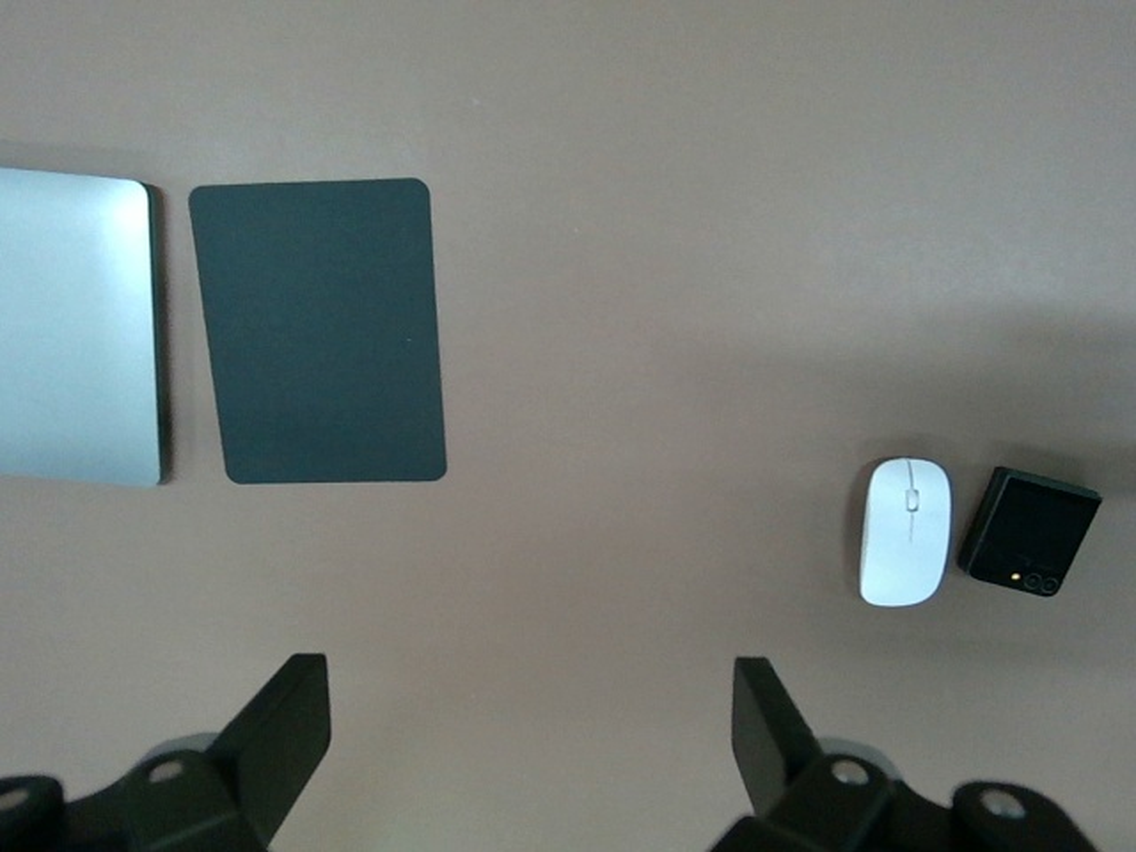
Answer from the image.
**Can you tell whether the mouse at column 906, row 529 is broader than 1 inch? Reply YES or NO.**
YES

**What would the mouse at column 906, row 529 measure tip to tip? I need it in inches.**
around 4 inches

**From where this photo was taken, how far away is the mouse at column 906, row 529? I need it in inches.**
around 19 inches

